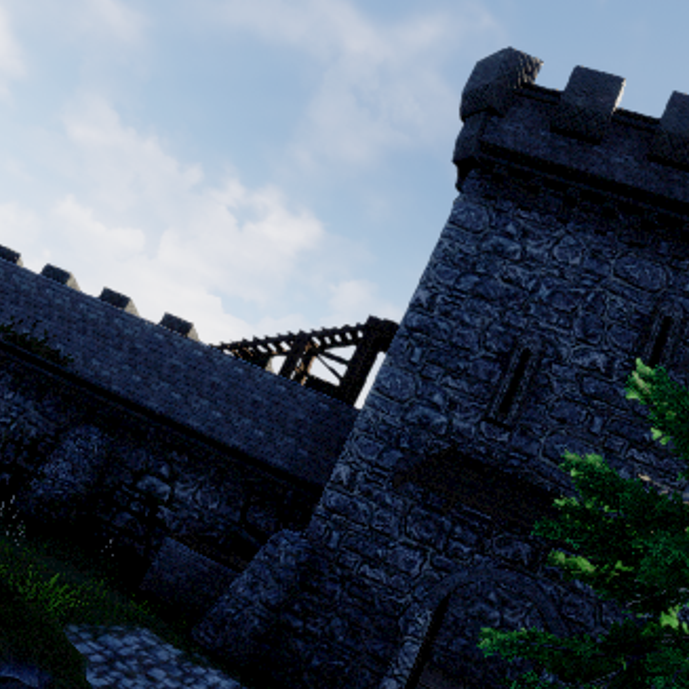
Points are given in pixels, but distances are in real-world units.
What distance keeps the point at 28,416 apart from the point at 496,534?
15798 millimetres

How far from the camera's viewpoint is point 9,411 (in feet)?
75.3

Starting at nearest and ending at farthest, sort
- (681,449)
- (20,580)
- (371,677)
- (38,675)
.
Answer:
(38,675) < (681,449) < (20,580) < (371,677)

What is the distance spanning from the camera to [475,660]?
71.9 ft

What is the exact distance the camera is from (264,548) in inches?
642

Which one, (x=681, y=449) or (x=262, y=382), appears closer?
(x=681, y=449)

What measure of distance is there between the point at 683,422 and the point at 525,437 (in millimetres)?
7984

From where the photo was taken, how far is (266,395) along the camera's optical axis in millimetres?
20847

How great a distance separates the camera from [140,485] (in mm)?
21319

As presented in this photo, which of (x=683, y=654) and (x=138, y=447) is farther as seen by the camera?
(x=138, y=447)

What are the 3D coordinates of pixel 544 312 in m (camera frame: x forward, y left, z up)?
(16.73, -5.10, 0.78)

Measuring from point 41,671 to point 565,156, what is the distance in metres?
15.9

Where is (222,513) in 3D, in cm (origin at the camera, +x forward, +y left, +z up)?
(2054, 360, -510)

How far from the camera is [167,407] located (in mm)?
21356

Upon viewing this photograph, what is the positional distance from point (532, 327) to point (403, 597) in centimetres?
721

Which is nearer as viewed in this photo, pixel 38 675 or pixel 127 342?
pixel 38 675

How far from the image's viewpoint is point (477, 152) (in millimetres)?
17928

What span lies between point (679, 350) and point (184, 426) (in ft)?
46.5

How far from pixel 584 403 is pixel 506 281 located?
3.68 m

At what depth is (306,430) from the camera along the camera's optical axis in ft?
66.4

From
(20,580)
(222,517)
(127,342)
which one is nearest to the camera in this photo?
(20,580)

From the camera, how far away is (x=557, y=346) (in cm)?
1641

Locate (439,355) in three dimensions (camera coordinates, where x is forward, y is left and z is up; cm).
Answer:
(1695, -246, -28)
